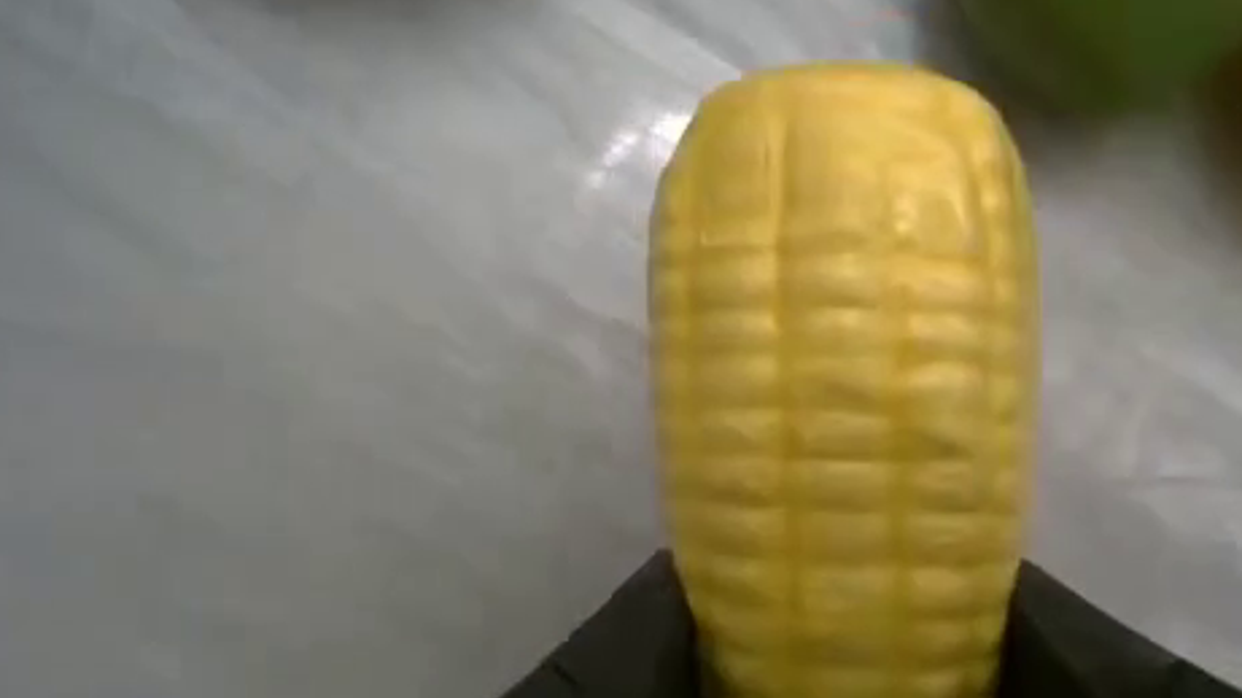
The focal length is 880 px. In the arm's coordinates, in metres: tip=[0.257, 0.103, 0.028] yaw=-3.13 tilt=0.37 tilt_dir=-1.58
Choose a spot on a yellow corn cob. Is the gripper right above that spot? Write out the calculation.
Yellow corn cob: pixel (841, 357)
Where the gripper would land: (830, 589)
Error right in the image: about -0.003 m
Error up in the image: about 0.026 m
Image right, in the arm's axes = (cos(yaw), sin(yaw)) = (cos(-3.13), sin(-3.13)) = (-1.000, -0.012)
Image up, in the arm's axes = (-sin(yaw), cos(yaw)) = (0.012, -1.000)
Move = error right * image right + error up * image up = -0.003 * (-1.000, -0.012) + 0.026 * (0.012, -1.000) = (0.003, -0.026) m
Target = tip + move = (0.257, 0.103) + (0.003, -0.026) = (0.260, 0.077) m
Distance to move = sqrt(0.003^2 + (-0.026)^2) = 0.026 m
Lined up (within 0.02 m)? 0.026 >= 0.02, so no
